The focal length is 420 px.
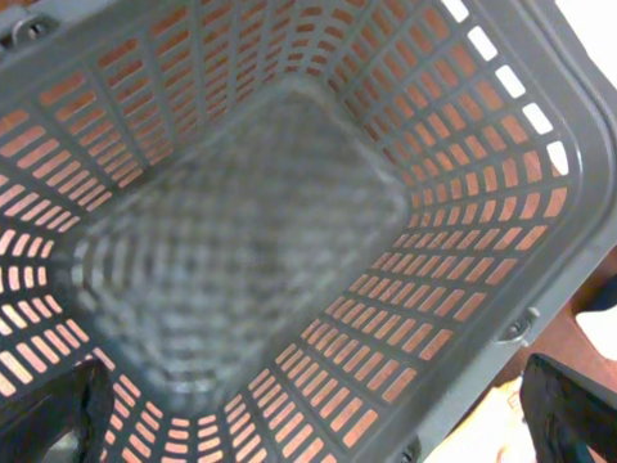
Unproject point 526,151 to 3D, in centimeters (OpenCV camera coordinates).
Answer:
(17.7, -6.5, 33.2)

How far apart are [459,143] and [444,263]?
0.115m

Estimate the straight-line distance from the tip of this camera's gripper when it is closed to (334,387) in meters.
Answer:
0.229

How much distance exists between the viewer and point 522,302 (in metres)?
0.248

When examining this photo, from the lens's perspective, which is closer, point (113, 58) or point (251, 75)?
point (113, 58)

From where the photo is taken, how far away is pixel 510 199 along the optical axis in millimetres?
351

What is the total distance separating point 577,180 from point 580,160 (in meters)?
0.015

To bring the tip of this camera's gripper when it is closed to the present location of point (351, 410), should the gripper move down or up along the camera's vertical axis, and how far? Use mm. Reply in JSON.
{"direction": "down", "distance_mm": 84}

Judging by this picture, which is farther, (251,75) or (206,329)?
(206,329)

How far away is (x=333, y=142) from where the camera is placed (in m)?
0.492

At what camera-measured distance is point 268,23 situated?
34.4 centimetres

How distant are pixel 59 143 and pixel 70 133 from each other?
1.0 centimetres

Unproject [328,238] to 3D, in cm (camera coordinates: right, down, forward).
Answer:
(2.3, 0.8, 48.1)

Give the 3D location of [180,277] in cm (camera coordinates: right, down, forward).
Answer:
(-13.3, 4.8, 43.8)

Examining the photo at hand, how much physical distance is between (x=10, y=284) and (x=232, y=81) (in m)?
0.252

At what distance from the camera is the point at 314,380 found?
35.2 centimetres

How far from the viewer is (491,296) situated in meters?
0.272

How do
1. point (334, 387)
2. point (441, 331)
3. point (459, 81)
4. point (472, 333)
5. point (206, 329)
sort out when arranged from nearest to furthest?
point (472, 333) → point (441, 331) → point (334, 387) → point (459, 81) → point (206, 329)

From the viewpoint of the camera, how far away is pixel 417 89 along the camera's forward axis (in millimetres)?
382

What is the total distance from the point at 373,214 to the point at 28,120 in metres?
0.351

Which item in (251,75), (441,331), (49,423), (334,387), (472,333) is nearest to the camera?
(49,423)

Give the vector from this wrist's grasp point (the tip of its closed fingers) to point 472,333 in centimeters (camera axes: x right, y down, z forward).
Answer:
(9.9, 2.9, 15.8)

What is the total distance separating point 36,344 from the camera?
12.77 inches

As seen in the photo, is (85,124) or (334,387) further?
(334,387)

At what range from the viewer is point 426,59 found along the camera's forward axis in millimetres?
351

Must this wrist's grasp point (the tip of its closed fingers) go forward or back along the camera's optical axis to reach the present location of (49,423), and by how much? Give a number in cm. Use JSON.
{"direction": "back", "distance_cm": 2.0}

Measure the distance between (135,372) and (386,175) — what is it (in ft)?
1.139
